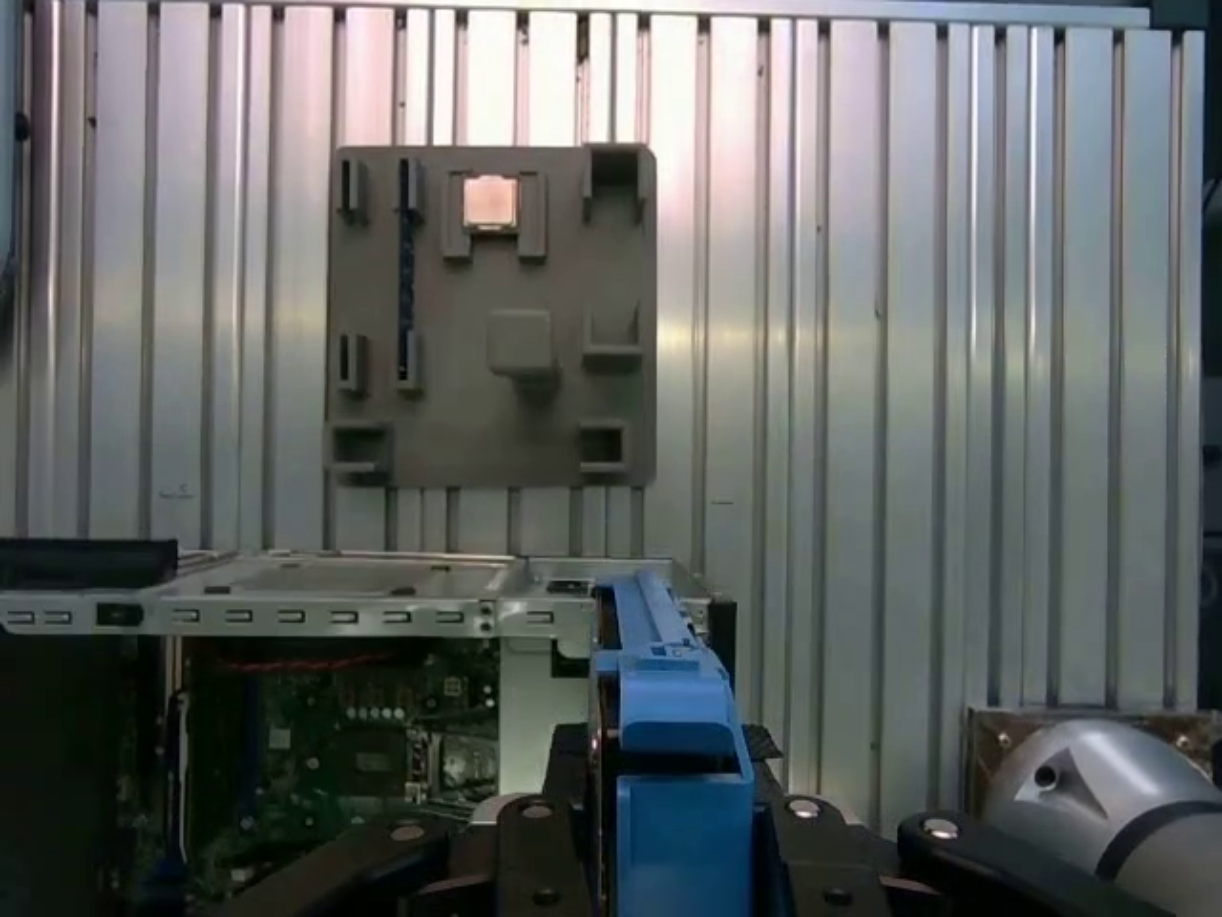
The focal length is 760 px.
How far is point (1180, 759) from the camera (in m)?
0.451
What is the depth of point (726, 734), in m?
0.120
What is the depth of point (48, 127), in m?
0.483
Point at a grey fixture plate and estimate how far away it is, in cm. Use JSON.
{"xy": [506, 371], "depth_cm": 34.8}
